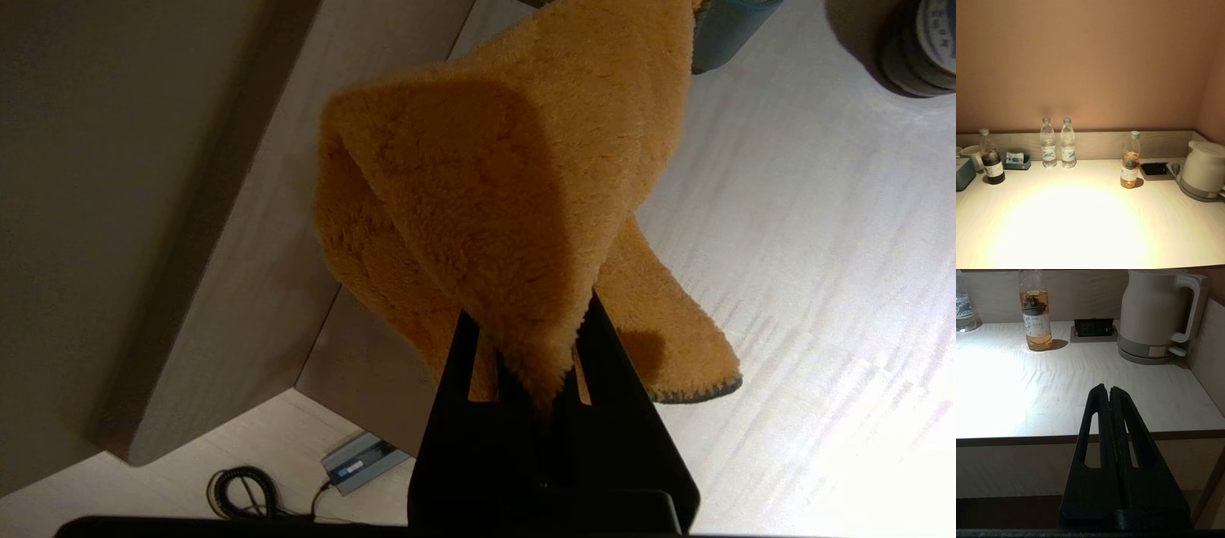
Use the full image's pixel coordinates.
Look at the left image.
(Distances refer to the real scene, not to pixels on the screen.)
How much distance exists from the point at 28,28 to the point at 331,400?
0.923 ft

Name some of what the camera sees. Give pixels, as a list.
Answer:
- cloth (510, 183)

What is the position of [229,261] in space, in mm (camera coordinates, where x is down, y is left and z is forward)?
(-4, 117, 231)

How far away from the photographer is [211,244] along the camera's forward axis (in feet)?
0.703

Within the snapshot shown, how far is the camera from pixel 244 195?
21.8 cm

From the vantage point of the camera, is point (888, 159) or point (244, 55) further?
point (888, 159)

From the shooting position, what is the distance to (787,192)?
0.316 m

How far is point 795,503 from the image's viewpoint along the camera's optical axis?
0.321 m

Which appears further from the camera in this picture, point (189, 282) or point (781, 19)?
point (781, 19)

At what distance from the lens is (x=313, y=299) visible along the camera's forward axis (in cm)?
33.0

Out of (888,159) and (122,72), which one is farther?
(888,159)

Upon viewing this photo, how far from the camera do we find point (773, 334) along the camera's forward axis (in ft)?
1.048

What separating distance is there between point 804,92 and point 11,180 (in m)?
0.394

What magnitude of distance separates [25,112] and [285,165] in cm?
10.7

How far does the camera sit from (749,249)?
0.320 meters

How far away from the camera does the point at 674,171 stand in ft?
1.066

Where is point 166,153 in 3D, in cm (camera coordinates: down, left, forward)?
(-4.5, 12.2, 19.3)

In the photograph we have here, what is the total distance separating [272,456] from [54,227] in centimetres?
28.0
